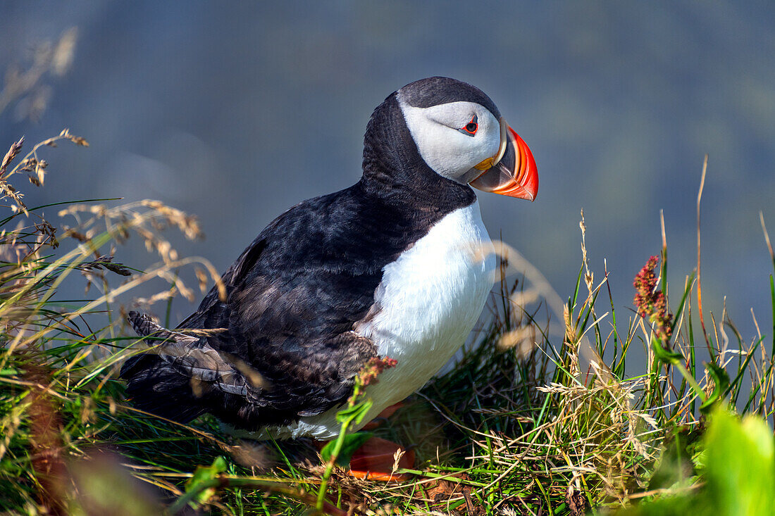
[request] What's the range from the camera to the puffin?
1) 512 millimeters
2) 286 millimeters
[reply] 1
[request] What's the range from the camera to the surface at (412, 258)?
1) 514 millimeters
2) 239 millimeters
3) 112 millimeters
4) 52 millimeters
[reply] 1
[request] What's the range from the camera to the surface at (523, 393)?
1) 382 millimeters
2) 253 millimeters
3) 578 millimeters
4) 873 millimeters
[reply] 3
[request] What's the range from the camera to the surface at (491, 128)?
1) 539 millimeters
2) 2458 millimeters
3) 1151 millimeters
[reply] 1
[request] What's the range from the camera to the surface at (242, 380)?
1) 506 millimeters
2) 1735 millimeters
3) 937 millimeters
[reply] 1
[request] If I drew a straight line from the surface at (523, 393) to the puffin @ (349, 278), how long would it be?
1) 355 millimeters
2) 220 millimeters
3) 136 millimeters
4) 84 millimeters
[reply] 3
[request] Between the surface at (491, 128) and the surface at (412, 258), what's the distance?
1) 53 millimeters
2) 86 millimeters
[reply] 2
